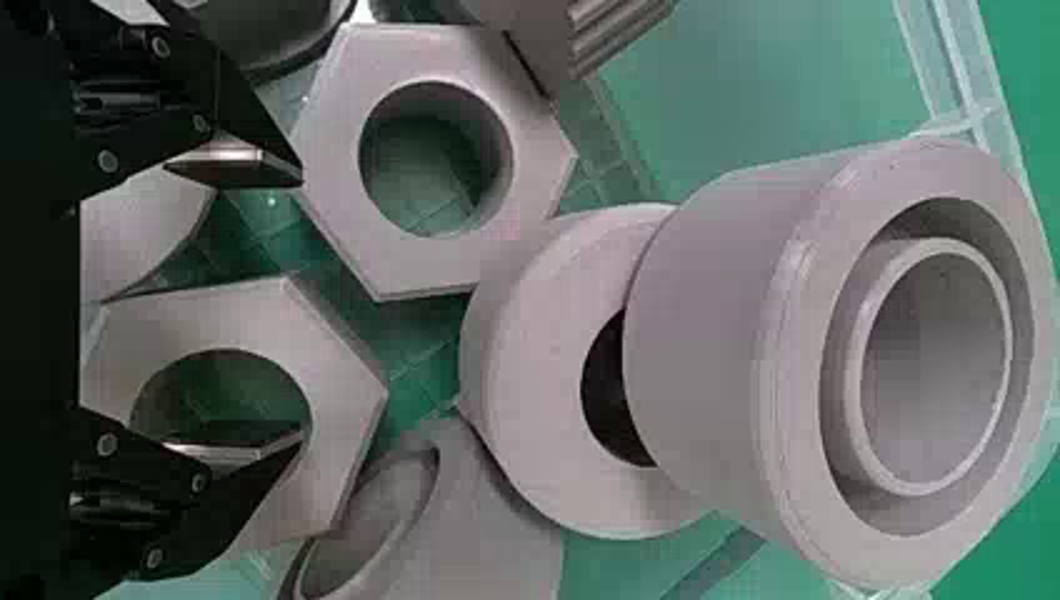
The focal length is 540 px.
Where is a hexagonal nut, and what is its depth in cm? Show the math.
Position in the image: (438, 71)
Edge pixels: (318, 228), (522, 67)
Size in the image = √((522 - 318)² + (228 - 67)²) = 260 px
True size ≈ 8.7 cm
Distance from the camera = focal length · true size / size in the image = 540 · 8.7 / 260 = 18.1 cm
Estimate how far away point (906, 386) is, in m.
0.137
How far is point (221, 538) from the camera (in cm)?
12.2
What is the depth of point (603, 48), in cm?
16.3
